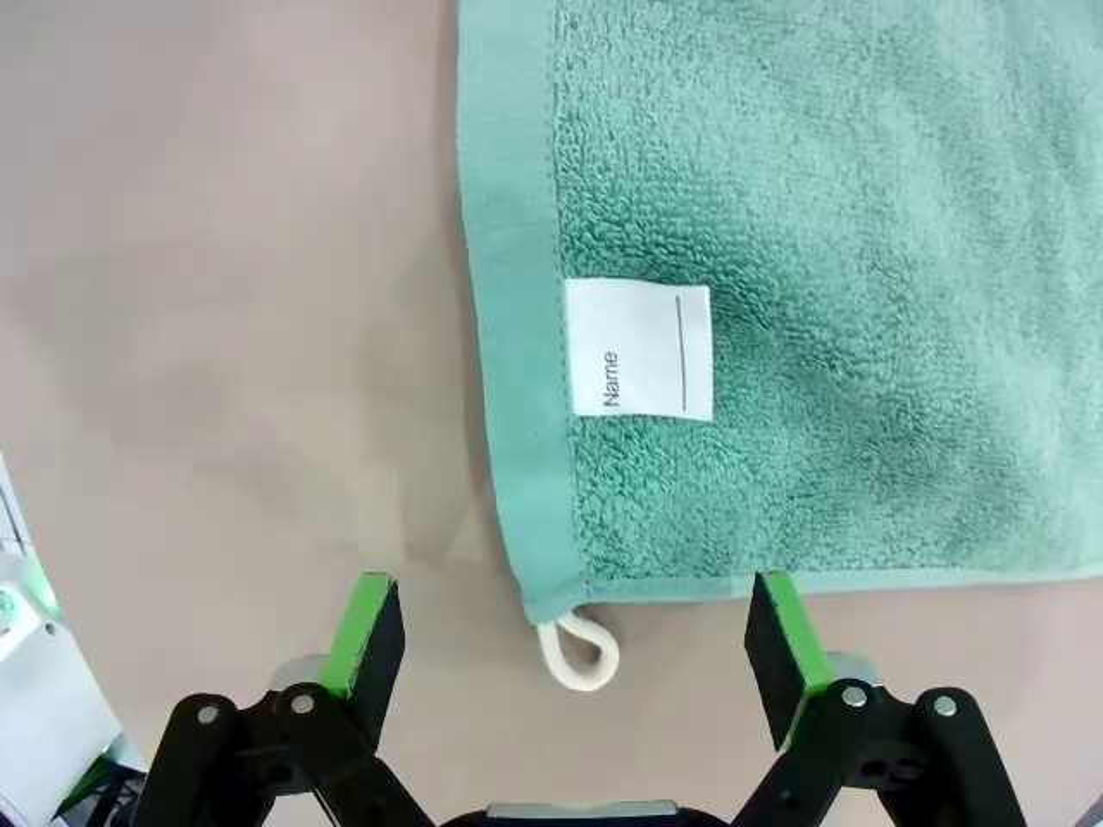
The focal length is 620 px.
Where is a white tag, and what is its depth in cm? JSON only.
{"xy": [638, 345], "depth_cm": 13.3}
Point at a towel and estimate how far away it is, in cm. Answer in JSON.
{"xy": [843, 224], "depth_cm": 12.3}
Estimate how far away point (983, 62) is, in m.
0.105
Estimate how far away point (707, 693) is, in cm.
17.7
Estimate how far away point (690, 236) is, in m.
0.123
